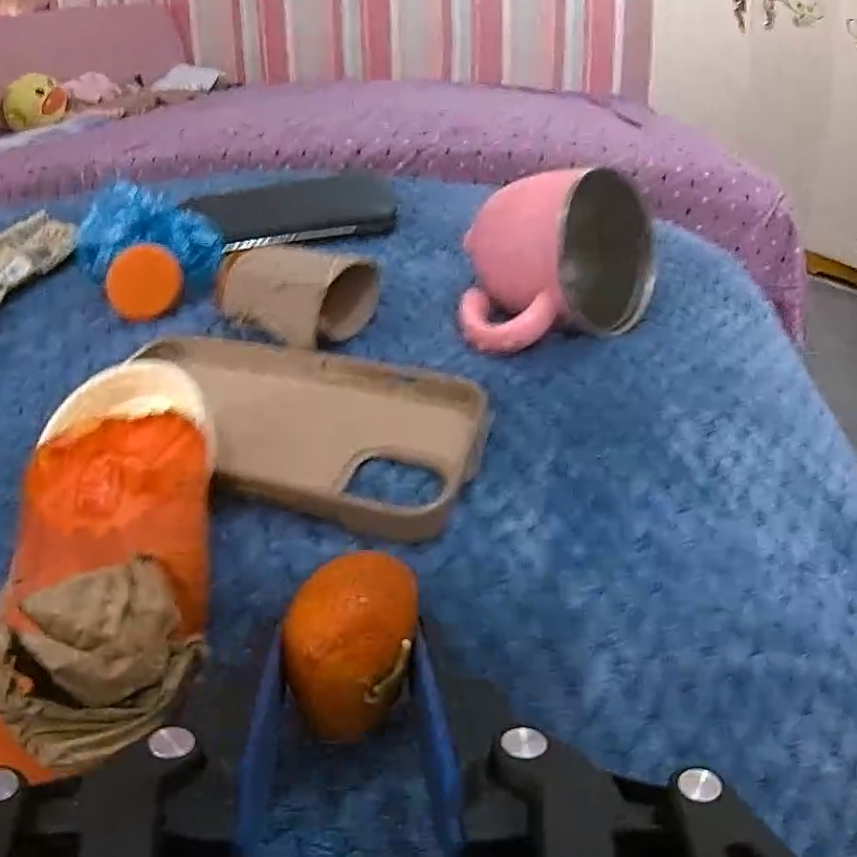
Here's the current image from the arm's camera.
**In the camera view, which way is the orange wrapper from the phone case near [342, 434]: left or right?**
Left

**Direction check: does moving the cardboard tube to the orange wrapper mean going left or right in the image?**
Left

**Does moving the orange wrapper to where the cardboard tube is mean moving it farther from the camera or closer to the camera?**
Farther

**To get the orange wrapper to the cardboard tube, which way does it have to go in the frame: down or up?**
Up

**Relative to where the phone case near [342, 434] is in the frame, is the cardboard tube up or down?**
Up

